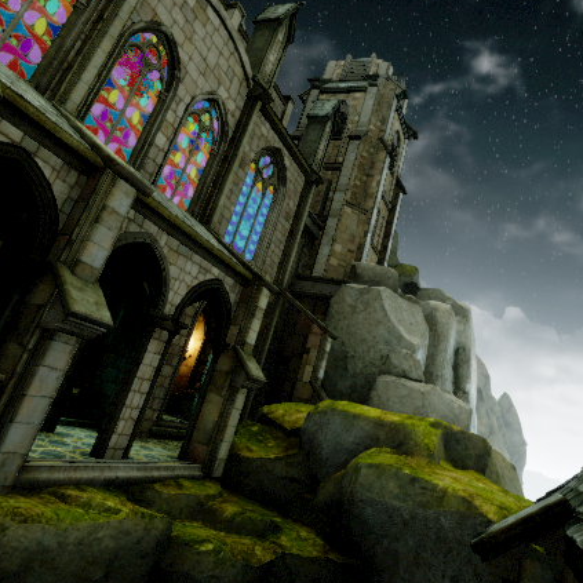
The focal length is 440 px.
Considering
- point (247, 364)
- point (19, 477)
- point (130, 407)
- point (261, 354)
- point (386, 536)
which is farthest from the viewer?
point (261, 354)

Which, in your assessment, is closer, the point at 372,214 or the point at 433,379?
the point at 433,379

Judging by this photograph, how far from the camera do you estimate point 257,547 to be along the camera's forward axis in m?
9.37

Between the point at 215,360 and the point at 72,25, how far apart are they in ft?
31.0

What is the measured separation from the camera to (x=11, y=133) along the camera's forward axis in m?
7.63

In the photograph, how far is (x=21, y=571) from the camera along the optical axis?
684cm

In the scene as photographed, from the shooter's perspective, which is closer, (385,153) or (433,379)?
(433,379)

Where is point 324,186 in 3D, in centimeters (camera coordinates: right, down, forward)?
(206, -632, 2590)

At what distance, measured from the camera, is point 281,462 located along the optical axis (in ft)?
43.0

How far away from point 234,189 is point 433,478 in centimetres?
1237

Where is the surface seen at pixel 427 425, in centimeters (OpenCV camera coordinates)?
(400, 383, 1276)

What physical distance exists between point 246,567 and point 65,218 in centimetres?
731

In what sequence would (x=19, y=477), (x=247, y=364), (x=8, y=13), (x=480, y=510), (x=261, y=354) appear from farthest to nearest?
(x=8, y=13), (x=261, y=354), (x=247, y=364), (x=480, y=510), (x=19, y=477)

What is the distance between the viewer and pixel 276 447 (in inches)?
572

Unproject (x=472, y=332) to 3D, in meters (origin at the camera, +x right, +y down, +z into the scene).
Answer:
(12.15, 2.72, 28.62)

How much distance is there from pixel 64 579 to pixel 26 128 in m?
7.01

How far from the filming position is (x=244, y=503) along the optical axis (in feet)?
39.1

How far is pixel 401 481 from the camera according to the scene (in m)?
10.2

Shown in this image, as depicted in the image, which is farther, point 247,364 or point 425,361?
point 425,361

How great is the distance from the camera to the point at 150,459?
38.3 feet

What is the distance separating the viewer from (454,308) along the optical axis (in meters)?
28.4

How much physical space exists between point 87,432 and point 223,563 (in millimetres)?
6811

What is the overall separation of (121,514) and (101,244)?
469 centimetres
